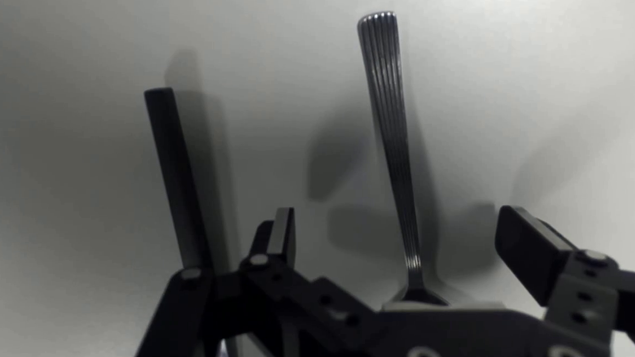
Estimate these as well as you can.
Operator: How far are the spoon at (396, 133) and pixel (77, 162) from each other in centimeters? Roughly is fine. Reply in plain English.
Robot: I'd say 14 cm.
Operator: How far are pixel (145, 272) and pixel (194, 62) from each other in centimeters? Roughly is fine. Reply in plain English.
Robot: I'd say 11 cm.
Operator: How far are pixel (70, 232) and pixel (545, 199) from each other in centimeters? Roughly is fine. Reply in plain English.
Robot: I'd say 22 cm.
